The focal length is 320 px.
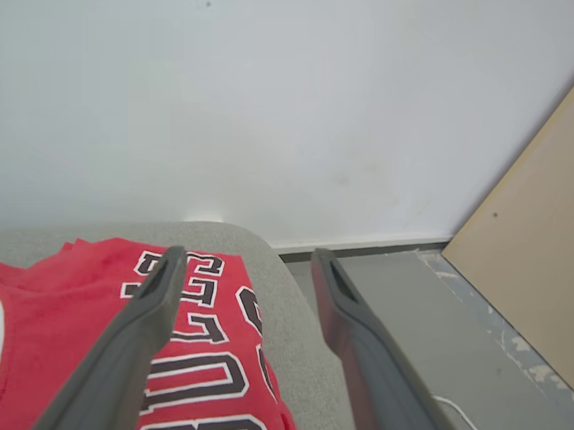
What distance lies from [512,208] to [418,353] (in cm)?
49.0

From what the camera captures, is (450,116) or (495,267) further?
(495,267)

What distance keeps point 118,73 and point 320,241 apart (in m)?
0.62

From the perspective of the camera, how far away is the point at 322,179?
2.409ft

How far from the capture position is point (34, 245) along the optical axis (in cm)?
29.0

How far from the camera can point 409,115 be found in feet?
2.31

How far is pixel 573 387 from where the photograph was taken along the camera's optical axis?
32.94 inches

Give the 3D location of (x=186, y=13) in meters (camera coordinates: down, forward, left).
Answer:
(-0.271, 0.409, 0.134)

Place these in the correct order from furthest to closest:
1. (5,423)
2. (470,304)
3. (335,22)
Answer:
(470,304) → (335,22) → (5,423)

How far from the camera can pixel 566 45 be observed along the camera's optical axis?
2.454 ft

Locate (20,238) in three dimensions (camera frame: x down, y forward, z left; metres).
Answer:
(0.025, 0.294, 0.271)

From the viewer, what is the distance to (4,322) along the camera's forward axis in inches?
6.63

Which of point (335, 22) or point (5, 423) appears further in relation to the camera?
point (335, 22)

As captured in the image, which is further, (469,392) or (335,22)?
(469,392)

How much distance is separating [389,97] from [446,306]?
0.64 metres

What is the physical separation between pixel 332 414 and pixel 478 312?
868 mm

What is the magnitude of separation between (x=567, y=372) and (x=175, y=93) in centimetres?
112.6

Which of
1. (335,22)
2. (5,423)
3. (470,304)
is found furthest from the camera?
(470,304)

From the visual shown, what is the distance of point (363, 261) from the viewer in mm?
1032

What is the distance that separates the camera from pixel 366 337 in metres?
0.07

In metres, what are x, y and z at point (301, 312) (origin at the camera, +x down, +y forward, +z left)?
(0.105, 0.347, -0.015)

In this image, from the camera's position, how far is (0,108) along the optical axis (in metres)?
0.38

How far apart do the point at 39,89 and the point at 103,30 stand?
0.12 meters
